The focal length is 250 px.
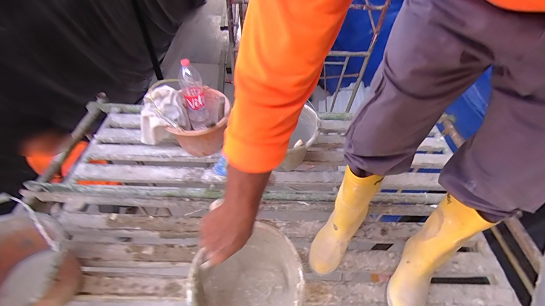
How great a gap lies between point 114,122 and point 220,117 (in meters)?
0.623

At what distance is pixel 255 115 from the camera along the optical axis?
317 millimetres

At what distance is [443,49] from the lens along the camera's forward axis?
0.421 meters

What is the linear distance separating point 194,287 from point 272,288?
8.22 inches

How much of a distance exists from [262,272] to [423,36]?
0.654m

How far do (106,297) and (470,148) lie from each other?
103.9 centimetres

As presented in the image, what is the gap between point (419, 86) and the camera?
463 mm

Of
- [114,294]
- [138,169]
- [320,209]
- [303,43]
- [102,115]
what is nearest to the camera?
[303,43]

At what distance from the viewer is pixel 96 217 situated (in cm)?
88.0

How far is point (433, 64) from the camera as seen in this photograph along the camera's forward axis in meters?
0.437

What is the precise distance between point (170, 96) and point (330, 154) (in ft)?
2.249

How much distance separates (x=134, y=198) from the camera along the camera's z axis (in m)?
0.942

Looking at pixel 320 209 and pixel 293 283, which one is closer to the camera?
pixel 293 283

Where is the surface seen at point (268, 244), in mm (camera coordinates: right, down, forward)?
(-12, 262, 708)

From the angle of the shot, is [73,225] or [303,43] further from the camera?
[73,225]

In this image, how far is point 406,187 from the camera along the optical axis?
104.1 cm

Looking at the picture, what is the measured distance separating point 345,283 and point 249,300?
1.038 feet

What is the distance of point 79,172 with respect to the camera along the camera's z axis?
1.011 meters

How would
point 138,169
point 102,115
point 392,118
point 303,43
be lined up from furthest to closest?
point 102,115, point 138,169, point 392,118, point 303,43

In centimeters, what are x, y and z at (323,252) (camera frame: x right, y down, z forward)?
(15.8, 31.2, 77.5)

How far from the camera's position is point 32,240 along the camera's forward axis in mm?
740

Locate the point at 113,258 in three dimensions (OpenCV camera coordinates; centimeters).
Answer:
(-50.5, 33.5, 79.0)

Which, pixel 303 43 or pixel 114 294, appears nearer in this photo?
pixel 303 43
